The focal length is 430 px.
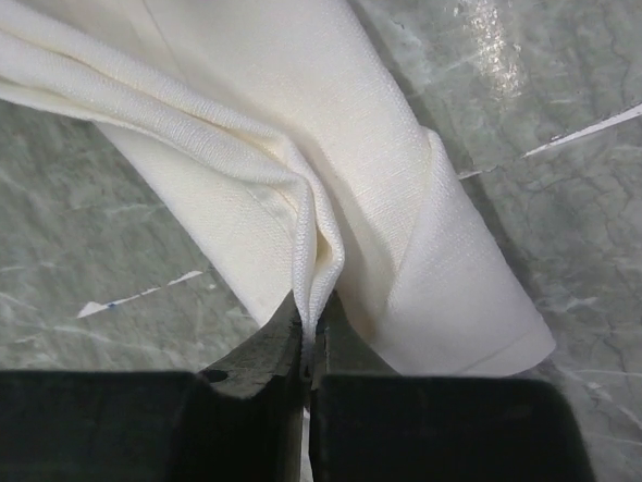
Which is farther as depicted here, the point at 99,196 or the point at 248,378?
the point at 99,196

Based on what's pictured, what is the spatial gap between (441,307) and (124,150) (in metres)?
0.138

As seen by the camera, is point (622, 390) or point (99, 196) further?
point (99, 196)

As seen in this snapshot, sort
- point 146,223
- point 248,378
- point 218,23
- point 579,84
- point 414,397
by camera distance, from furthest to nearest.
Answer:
point 146,223 → point 218,23 → point 579,84 → point 248,378 → point 414,397

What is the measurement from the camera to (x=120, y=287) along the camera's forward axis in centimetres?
21.4

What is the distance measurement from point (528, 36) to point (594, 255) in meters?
0.073

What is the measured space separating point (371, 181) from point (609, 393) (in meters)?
0.110

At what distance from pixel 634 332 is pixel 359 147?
0.359 ft

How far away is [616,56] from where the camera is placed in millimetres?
125

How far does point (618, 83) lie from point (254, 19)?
12.0 centimetres

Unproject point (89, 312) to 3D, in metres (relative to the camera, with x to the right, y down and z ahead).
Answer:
(-0.122, 0.038, 0.226)

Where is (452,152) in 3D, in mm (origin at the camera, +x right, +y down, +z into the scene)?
(45, -30, 147)

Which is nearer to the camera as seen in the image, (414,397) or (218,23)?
(414,397)

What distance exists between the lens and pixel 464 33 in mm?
138

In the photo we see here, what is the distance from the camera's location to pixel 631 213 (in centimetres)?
13.1

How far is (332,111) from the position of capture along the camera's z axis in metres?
0.145

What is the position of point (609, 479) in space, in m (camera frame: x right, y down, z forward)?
(0.104, 0.086, 0.150)

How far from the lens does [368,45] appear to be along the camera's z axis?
142mm

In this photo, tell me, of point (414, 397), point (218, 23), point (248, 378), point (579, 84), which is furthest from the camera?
point (218, 23)

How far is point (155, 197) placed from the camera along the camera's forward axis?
0.641ft

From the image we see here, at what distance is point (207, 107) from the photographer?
148mm

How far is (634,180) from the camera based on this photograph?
12.9cm

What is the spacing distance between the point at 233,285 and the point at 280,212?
0.135ft
